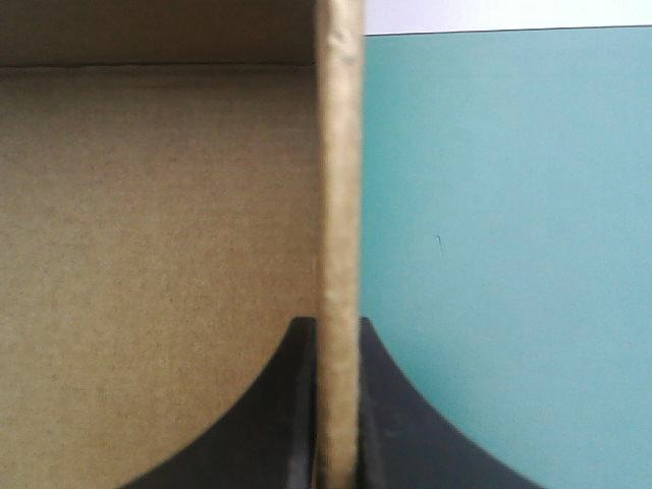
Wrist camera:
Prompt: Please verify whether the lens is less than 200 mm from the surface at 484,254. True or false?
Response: false

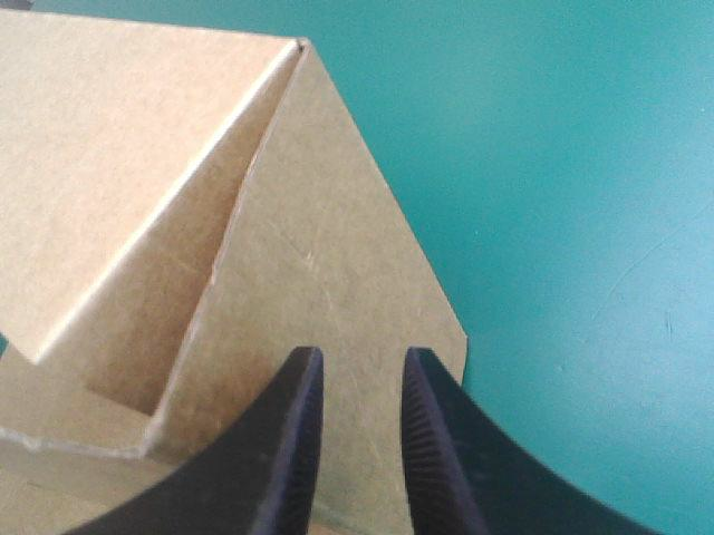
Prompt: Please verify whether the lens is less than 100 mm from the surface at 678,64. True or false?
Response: false

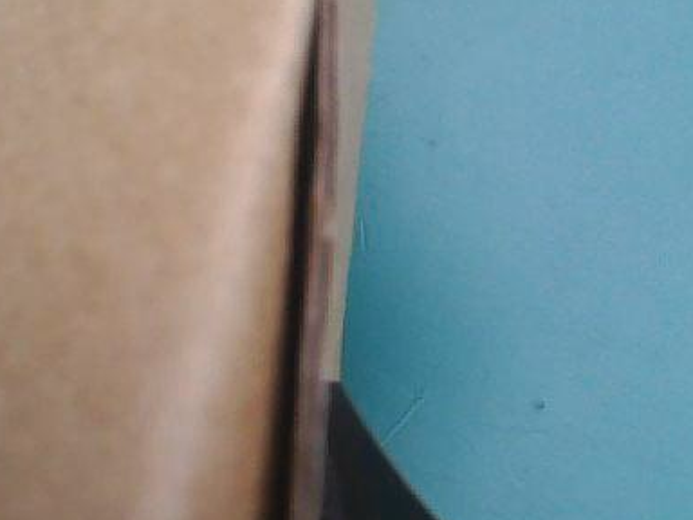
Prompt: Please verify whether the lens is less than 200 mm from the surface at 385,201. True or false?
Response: false

